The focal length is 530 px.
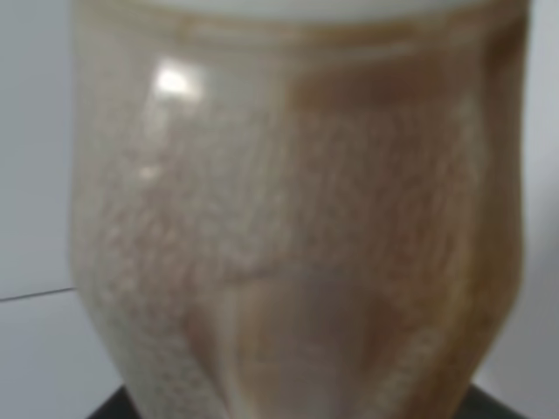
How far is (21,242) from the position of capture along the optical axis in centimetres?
33.0

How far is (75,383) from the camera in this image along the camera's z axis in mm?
388

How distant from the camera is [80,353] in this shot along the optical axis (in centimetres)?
37.5

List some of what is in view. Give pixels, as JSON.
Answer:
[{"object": "translucent bottle", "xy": [297, 219]}]

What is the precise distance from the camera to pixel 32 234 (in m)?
0.325

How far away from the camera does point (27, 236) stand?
327mm

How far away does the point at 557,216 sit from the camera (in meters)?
0.175

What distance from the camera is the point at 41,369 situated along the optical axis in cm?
38.4
